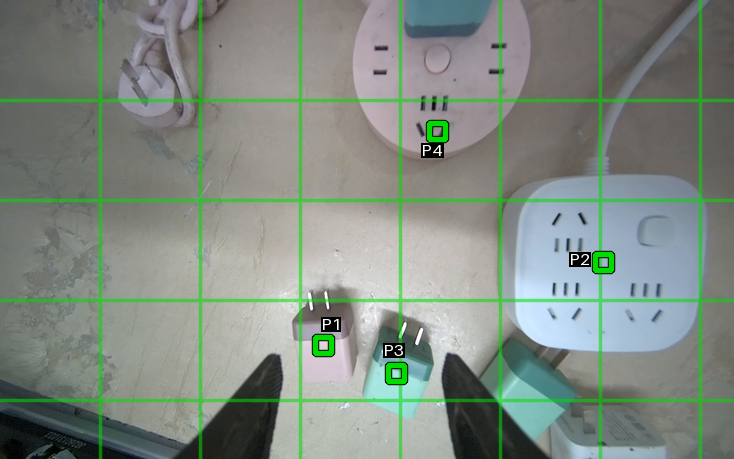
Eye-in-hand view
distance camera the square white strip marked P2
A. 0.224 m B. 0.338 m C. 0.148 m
C.
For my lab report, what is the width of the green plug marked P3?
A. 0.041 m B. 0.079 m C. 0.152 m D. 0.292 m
A.
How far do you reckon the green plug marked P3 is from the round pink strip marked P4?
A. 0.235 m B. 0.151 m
B.
